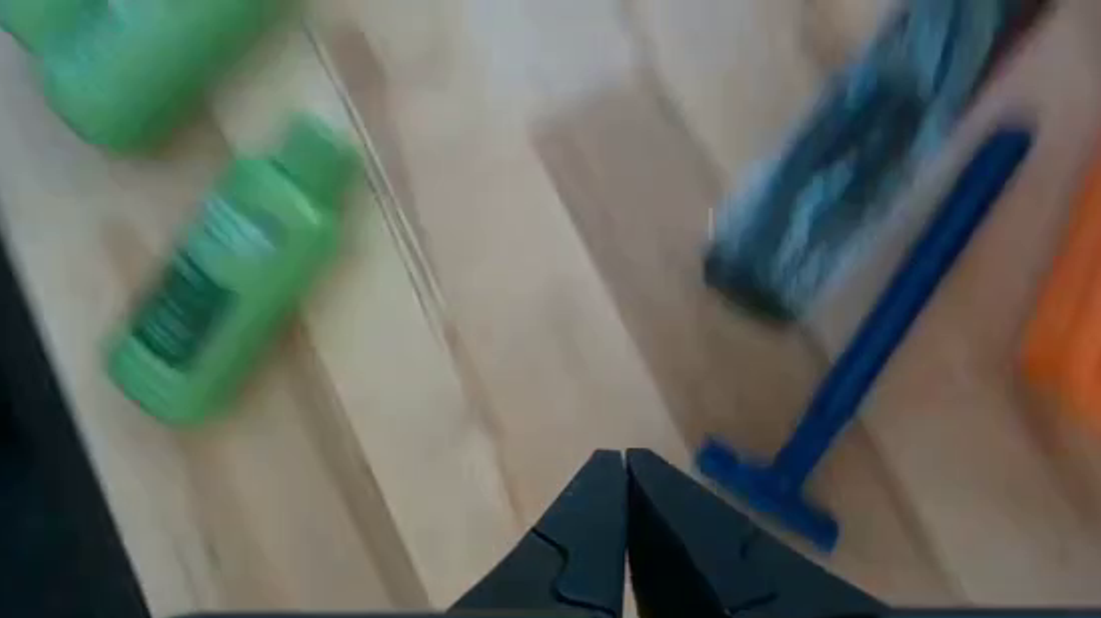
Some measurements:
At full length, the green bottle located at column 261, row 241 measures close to 4 inches.
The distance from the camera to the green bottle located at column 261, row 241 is 7 inches.
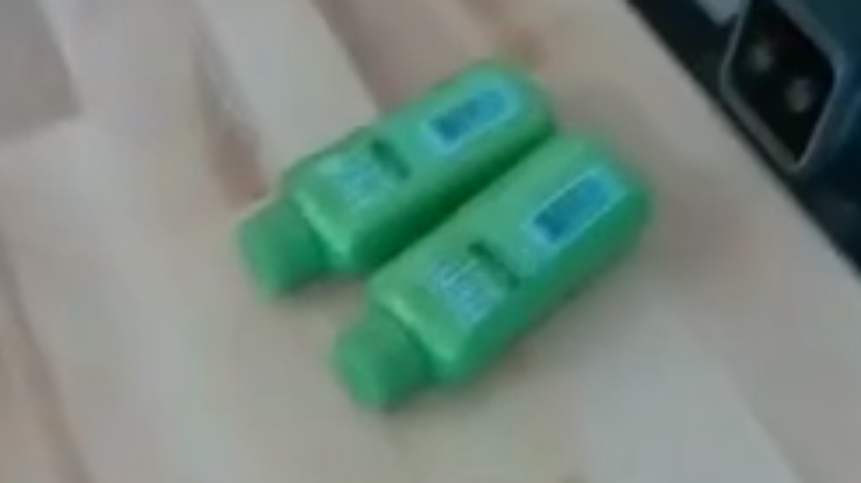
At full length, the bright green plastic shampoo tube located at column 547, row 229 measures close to 4 inches.
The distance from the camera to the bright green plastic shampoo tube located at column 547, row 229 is 12 inches.
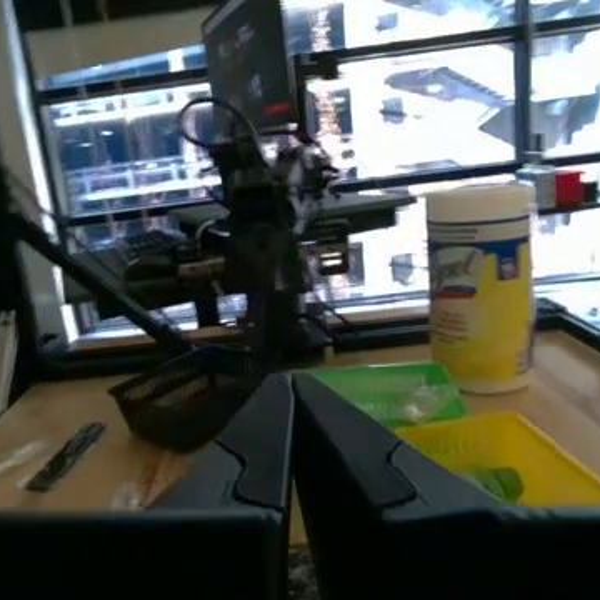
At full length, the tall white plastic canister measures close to 8 inches.
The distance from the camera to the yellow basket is 16 inches.
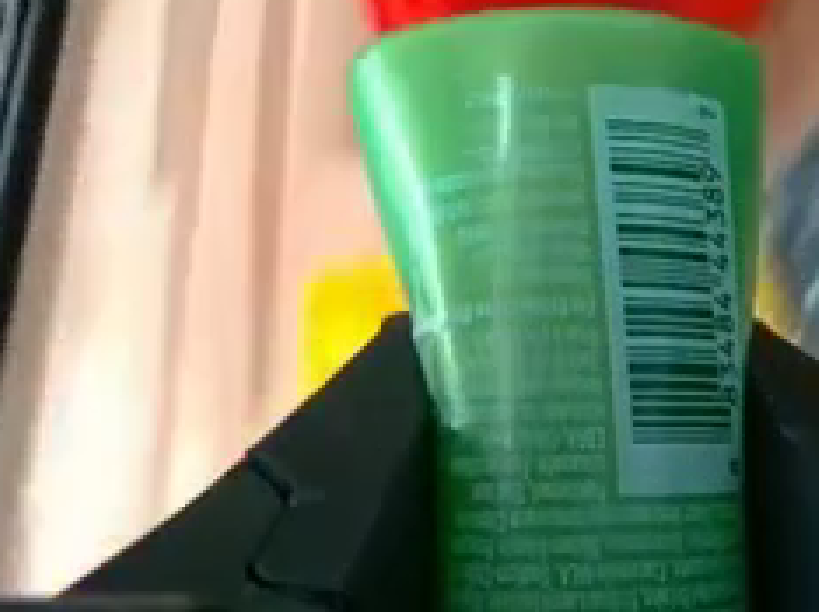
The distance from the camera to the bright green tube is 4 inches.
